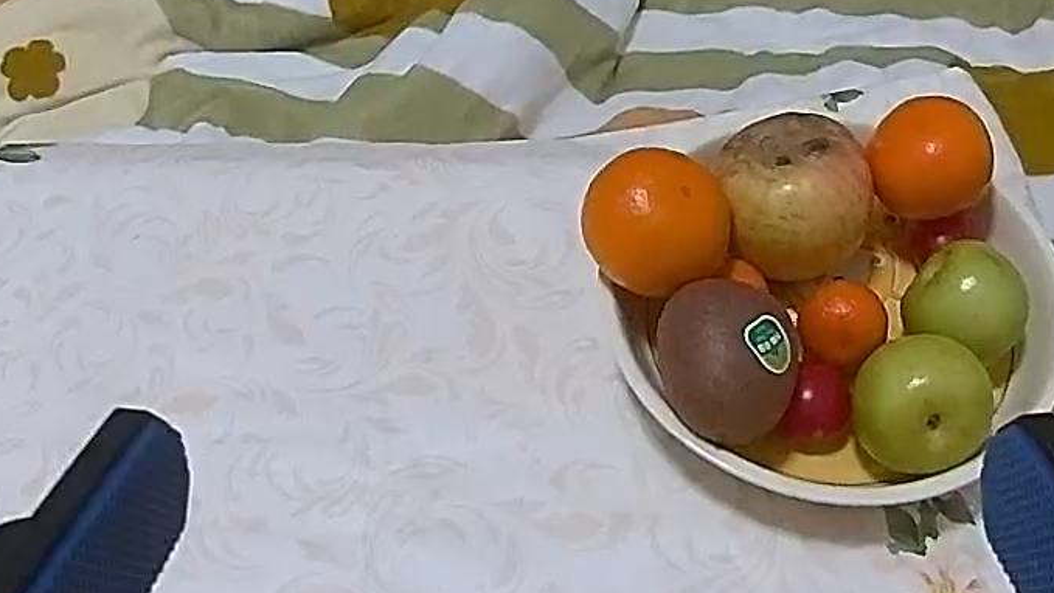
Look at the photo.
Printing this photo line by line beginning at the top, would the small mandarin located at (845, 319) start printing later than the russet apple? yes
If you read the photo like a line of Hebrew text, does the russet apple come after or before the middle? before
